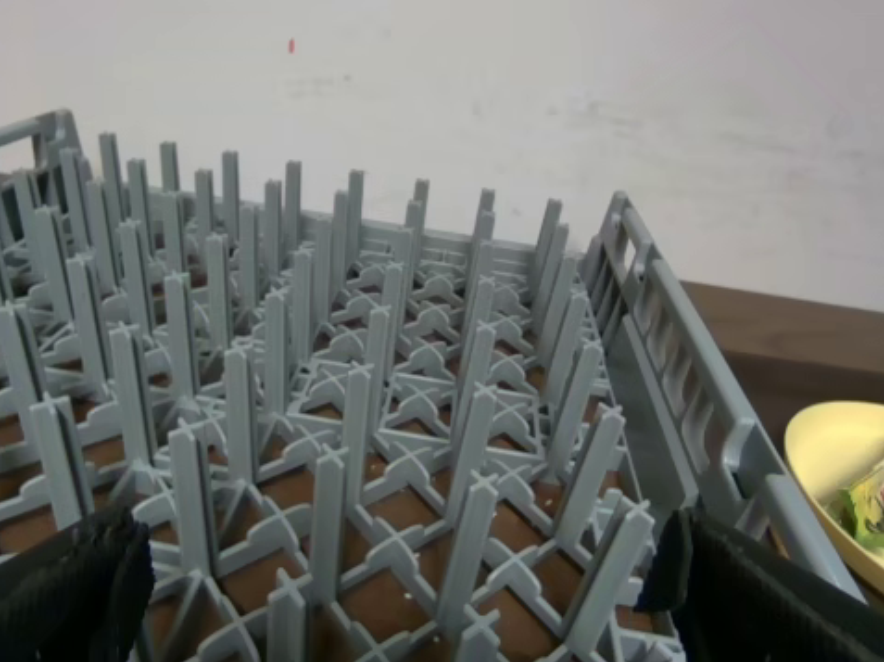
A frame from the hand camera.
Sideways move to line up with the grey dish rack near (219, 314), please.
=> left 4 inches
How far are the fingers' ends from the yellow plate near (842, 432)?
=> 16 inches
How far in front of the tool tip does the grey dish rack sit along the approach axis, ignoring sideways offset?
=> 11 inches
